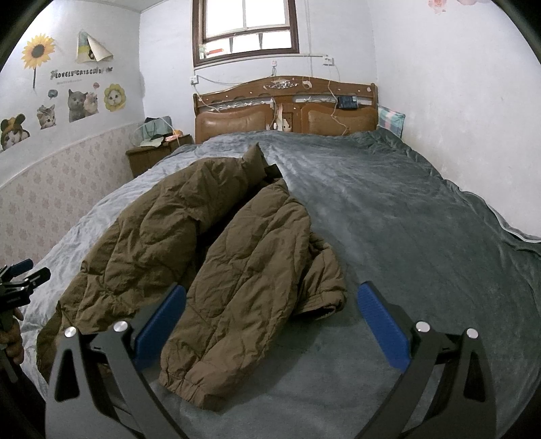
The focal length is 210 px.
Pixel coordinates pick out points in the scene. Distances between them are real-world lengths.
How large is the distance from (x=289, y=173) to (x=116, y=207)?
81.2 cm

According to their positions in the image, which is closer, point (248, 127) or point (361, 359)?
point (361, 359)

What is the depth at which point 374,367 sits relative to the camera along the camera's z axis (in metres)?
0.225

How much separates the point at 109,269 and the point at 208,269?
17.5 centimetres

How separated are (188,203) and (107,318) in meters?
0.256

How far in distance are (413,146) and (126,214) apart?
1.574 m

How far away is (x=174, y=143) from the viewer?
1.765m

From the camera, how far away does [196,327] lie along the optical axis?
255mm

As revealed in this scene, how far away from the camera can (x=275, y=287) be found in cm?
30.9

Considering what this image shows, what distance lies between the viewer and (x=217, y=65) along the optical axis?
1614mm

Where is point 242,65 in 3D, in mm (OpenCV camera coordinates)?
(-277, -1548, 1602)

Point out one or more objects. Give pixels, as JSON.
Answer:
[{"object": "jacket", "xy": [216, 236]}]

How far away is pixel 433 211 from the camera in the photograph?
0.569m

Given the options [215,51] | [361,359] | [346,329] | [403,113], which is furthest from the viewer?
[215,51]

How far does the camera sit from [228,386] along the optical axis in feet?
0.657

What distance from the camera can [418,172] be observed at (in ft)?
2.875

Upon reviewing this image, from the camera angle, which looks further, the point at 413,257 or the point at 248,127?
the point at 248,127

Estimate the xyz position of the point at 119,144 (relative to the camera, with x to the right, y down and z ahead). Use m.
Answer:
(-1.551, -0.810, 1.625)
